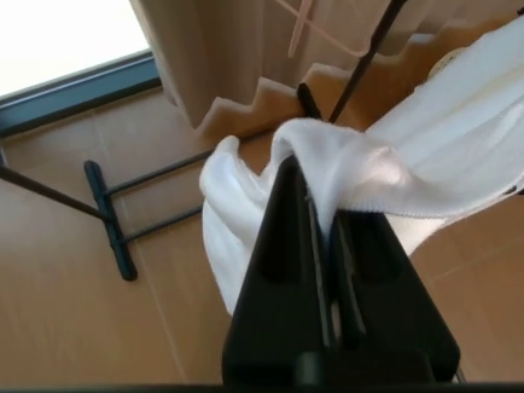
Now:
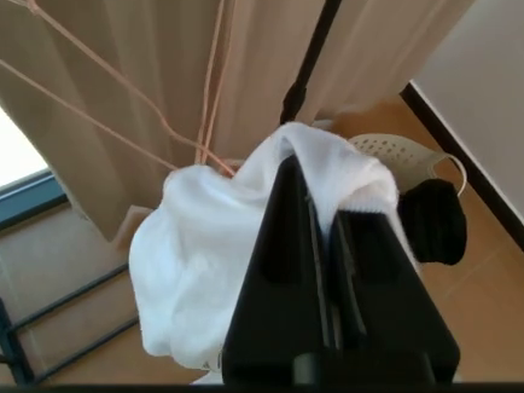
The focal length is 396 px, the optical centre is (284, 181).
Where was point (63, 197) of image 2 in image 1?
[157, 80]
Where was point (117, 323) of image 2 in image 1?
[193, 205]
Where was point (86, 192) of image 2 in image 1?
[179, 70]
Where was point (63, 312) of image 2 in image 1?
[149, 186]
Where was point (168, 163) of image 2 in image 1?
[258, 54]
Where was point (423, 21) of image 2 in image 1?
out of view
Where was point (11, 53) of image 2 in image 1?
out of view
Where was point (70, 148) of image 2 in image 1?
[170, 15]
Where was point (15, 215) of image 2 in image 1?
[113, 91]
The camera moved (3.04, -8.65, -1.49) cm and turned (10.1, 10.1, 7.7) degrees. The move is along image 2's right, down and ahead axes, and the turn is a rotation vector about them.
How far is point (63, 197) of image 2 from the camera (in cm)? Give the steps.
Same point in image 1: (157, 80)
Lens distortion: small
With the camera's turn undone = (157, 80) rotated by (-10.1, -10.1, -7.7) degrees = (70, 170)
Shift in y = 170 - 197 = -27 px
Pixels from centre = 170 - 181 = -11 px
Depth = (focal length * move down - pixels from centre * move ahead) / shift = (396 * (-8.65) - (-11) * (-1.49)) / (-27) = (-3425.4 - 16.39) / (-27) = -3441.79 / (-27) = 127.5 cm
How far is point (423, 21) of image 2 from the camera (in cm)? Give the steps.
Same point in image 1: out of view, so can't triangulate
Estimated depth ≈ 129.5 cm
